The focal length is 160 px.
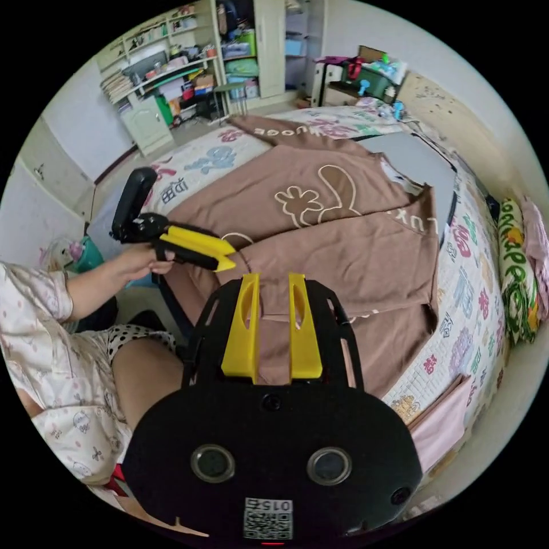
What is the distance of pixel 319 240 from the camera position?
318 mm

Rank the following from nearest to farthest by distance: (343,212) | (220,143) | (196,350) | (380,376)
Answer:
1. (196,350)
2. (380,376)
3. (343,212)
4. (220,143)

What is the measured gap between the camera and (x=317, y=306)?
89 millimetres

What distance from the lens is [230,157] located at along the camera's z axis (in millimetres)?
440

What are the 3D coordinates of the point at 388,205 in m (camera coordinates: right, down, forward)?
(0.312, -0.204, 0.354)

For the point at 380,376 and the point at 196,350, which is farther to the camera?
the point at 380,376

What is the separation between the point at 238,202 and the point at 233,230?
3.19 inches

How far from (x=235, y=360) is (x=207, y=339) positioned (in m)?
0.019

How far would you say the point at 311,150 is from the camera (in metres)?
0.416

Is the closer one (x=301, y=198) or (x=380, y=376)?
(x=380, y=376)

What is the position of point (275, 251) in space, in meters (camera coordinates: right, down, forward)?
(0.000, -0.056, 0.316)

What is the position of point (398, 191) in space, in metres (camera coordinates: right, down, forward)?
(0.382, -0.272, 0.369)

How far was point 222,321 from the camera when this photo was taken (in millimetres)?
80

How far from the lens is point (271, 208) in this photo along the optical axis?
34.9 centimetres

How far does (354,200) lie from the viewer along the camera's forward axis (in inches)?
13.94

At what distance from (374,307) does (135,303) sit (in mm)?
1268

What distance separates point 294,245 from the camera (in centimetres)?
31.8

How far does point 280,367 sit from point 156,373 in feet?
0.833

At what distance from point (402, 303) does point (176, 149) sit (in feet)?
3.030

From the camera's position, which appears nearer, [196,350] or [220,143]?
[196,350]

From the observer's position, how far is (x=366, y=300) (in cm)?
28.6

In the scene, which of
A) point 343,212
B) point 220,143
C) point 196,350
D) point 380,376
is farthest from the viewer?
point 220,143

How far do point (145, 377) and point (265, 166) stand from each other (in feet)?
1.916
